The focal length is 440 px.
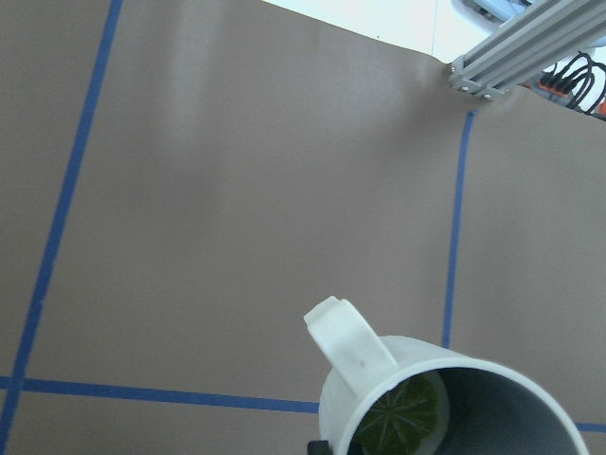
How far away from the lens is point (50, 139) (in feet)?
1.255

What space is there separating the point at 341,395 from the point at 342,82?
0.376 m

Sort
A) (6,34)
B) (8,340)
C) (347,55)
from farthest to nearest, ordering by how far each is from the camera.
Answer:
(347,55)
(6,34)
(8,340)

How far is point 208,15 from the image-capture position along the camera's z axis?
44.1cm

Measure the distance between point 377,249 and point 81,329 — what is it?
0.290 meters

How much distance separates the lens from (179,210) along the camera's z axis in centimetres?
40.9

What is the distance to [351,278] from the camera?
0.456 meters

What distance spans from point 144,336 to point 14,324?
0.101 meters

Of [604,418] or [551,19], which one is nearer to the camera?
[551,19]

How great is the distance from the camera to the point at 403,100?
0.503 metres

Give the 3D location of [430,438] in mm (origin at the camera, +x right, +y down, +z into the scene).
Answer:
(64, 104, 220)

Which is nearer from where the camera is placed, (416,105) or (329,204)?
(329,204)

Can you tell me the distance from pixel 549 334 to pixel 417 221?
22.0cm

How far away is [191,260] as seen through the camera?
1.337 ft

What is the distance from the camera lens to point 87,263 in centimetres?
38.0

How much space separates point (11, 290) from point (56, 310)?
0.123 ft

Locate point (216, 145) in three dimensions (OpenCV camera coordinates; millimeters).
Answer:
(-85, -82, 428)

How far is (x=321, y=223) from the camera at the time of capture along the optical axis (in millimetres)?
453

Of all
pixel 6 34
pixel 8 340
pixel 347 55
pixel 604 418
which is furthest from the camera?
pixel 604 418

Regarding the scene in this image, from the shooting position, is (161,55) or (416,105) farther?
(416,105)

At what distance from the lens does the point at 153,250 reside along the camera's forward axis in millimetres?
398

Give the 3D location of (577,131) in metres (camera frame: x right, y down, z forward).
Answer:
(0.364, -0.131, 0.584)

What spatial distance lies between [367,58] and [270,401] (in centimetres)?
37.7
